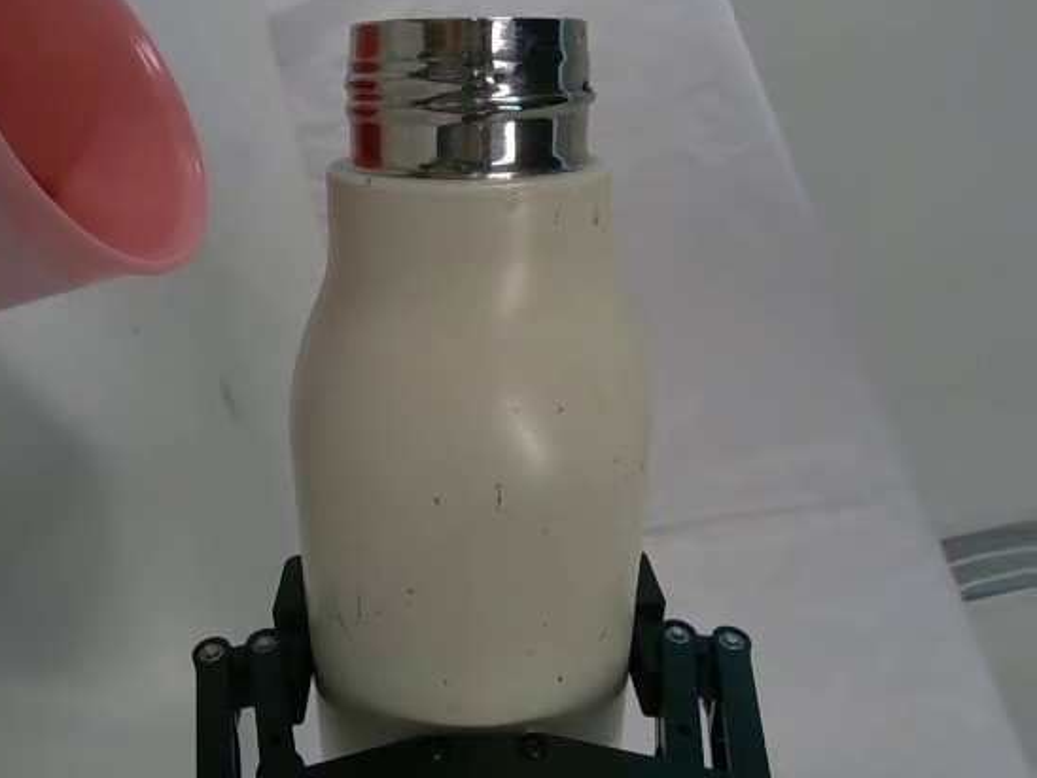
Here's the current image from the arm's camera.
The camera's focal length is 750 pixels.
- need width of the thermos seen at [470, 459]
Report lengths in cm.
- I'd say 6.0 cm.
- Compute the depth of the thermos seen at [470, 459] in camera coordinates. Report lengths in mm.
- About 113 mm from the camera.
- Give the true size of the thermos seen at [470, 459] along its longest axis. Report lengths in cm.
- Best guess, 11.7 cm.
